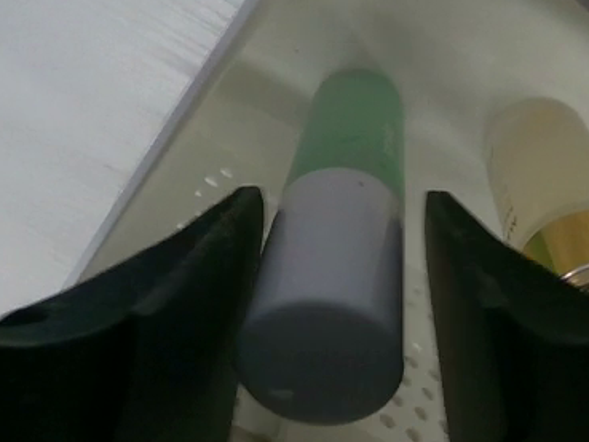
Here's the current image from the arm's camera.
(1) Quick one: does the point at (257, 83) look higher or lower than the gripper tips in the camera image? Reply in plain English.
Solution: The point at (257, 83) is higher in the camera image.
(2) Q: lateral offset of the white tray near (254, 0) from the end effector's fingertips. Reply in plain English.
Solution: Should be 3.1 cm to the left.
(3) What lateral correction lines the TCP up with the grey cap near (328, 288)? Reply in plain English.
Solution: For the grey cap near (328, 288): 0.1 cm to the left.
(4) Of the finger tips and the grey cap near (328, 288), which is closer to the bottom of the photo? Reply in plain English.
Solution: The grey cap near (328, 288) is closer to the bottom edge than the finger tips.
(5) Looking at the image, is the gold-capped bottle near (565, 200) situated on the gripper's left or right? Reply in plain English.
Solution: Looks like right.
